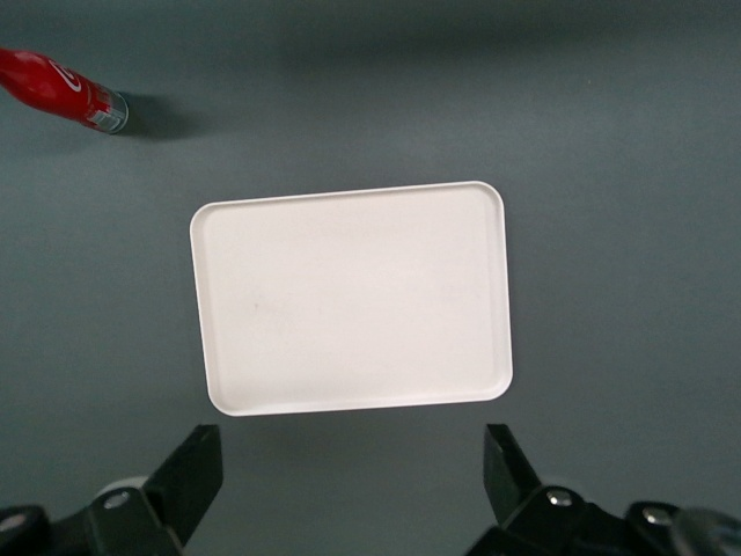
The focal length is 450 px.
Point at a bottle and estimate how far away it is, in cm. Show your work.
Location: (61, 88)
Edge pixels: (53, 114), (69, 69)
Size in pixels = sqrt((69 - 53)**2 + (114 - 69)**2) = 48 px
Real size ~ 5.1 cm
Distance from the camera = focal length * real size / size in pixels = 450 * 5.1 / 48 = 47.8 cm
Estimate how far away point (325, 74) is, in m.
0.53
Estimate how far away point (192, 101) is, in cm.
53.3
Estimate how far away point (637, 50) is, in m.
0.52
